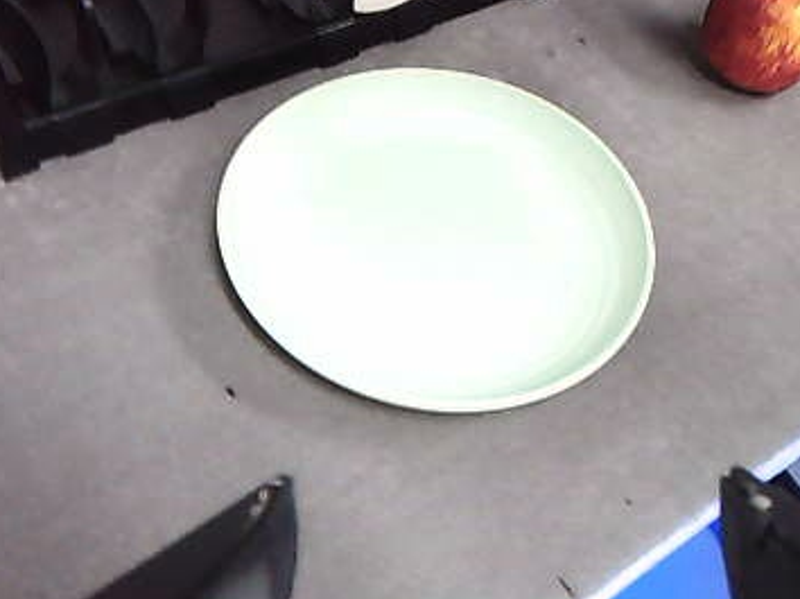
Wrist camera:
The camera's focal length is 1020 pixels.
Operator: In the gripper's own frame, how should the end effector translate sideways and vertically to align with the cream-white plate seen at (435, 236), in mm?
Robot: 36 millimetres to the left, then 71 millimetres down
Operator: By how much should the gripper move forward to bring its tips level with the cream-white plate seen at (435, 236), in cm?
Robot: 35.5 centimetres
